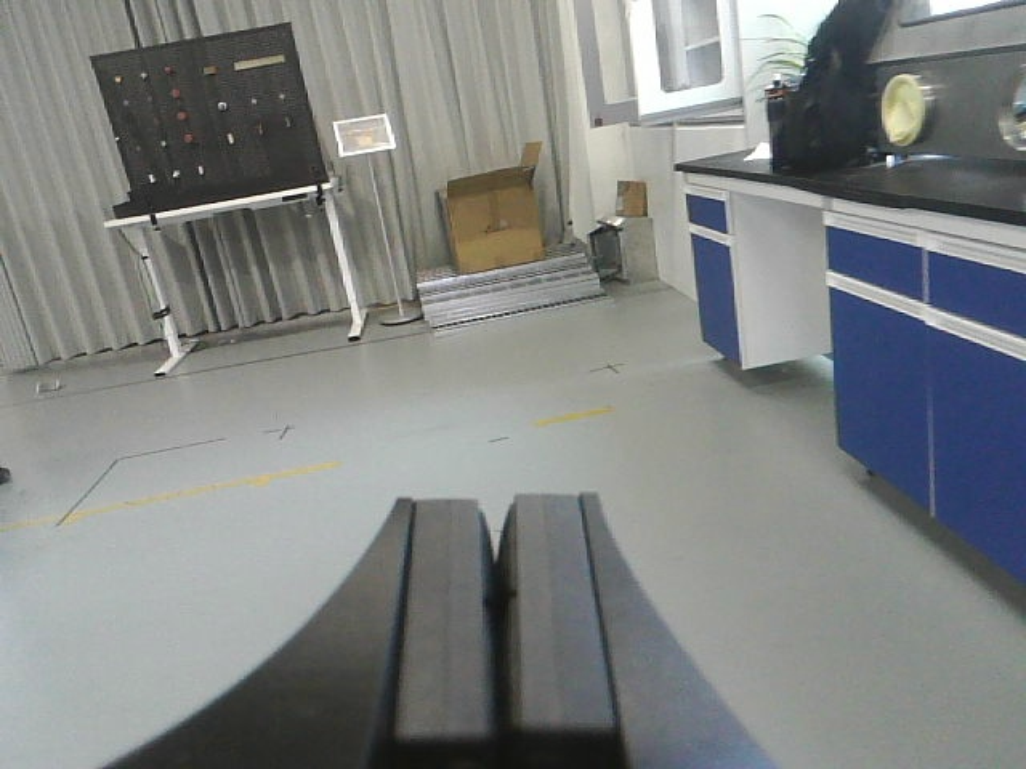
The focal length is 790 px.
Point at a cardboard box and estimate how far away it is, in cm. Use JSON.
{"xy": [489, 207], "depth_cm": 432.1}
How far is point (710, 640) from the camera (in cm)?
153.0
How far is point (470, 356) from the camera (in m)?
3.598
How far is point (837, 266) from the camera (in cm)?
184.6
